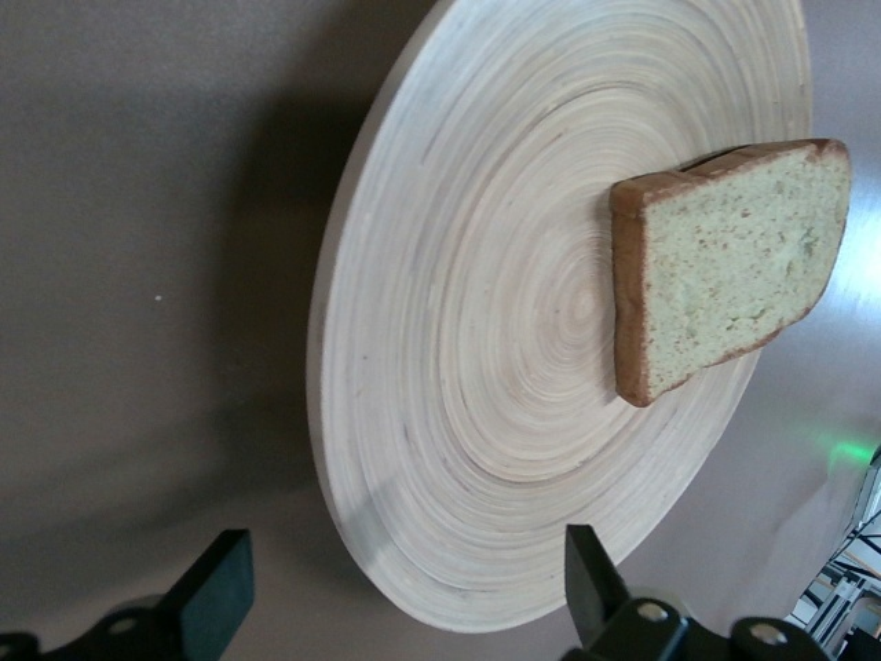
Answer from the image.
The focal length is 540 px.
Which direction, right or left, takes the gripper farther from the large round light-tan wooden plate @ (x=472, y=427)? Answer in JSON.
Answer: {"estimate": "left"}
With the large round light-tan wooden plate @ (x=472, y=427) as the fixed target, is the bread @ (x=726, y=241) moved down or up in the image? Answer in JSON.
Answer: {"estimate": "down"}
If the robot picked up the large round light-tan wooden plate @ (x=472, y=427), which horizontal direction would it need to carry it to reach the bread @ (x=726, y=241)? Answer in JSON.
Answer: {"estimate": "right"}
